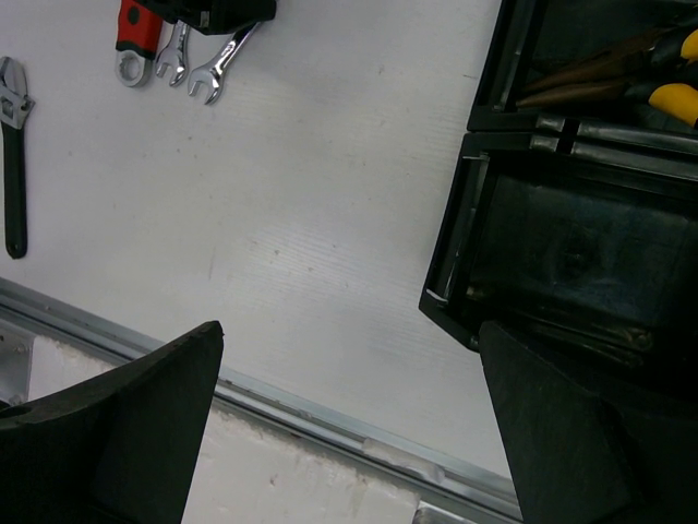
Should a rope on the black tray located at 568,242 be pulled rightwards to centre it in the frame?
Answer: no
If a printed copy of the photo were rotated by 180 degrees twice, where would the silver wrench located at 172,57 be, left or right?
Answer: left
